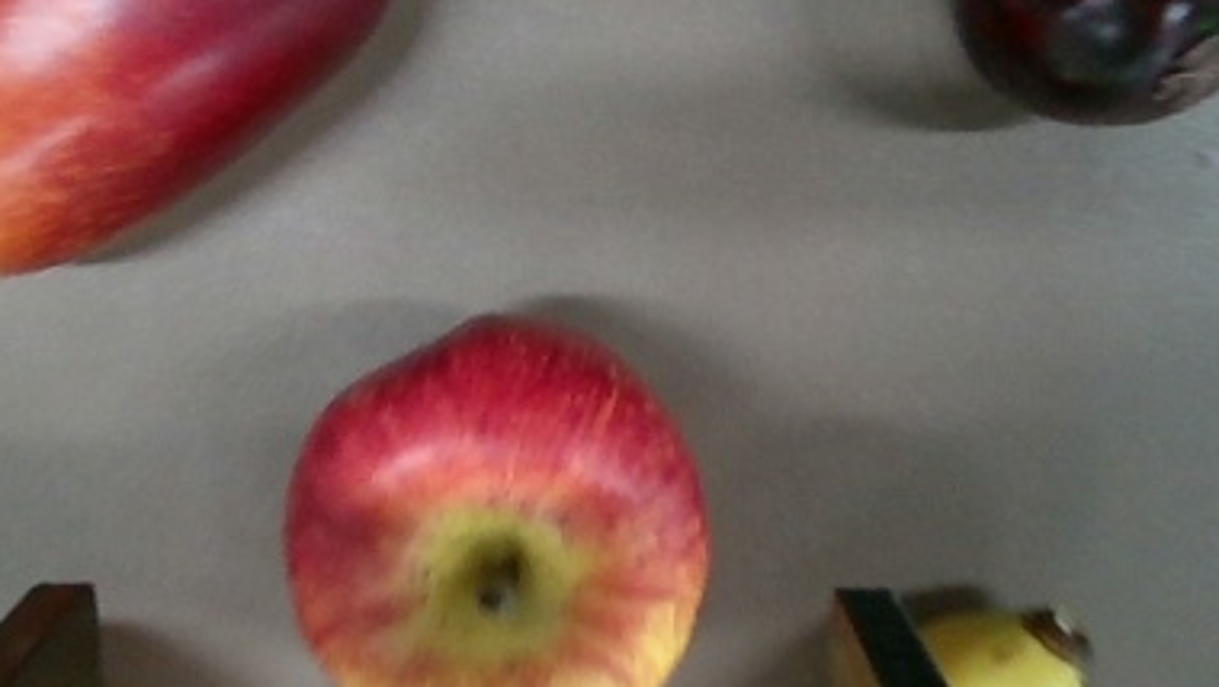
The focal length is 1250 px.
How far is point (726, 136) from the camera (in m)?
0.254
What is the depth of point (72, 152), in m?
0.205
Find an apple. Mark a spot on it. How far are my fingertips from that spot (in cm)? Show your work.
Where the fingertips would meet: pixel (464, 660), depth: about 16.4 cm
Apple: pixel (492, 521), depth: about 19.5 cm
Ahead = object depth - fingertip depth = 19.5 - 16.4 = 3.1 cm
Right of the fingertips: about 0.2 cm
Down from the fingertips: about -1.0 cm
Total distance = sqrt(ahead^2 + right^2 + down^2) = sqrt(3.1^2 + 0.2^2 + (-1.0)^2) = 3.3 cm
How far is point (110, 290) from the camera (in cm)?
25.7
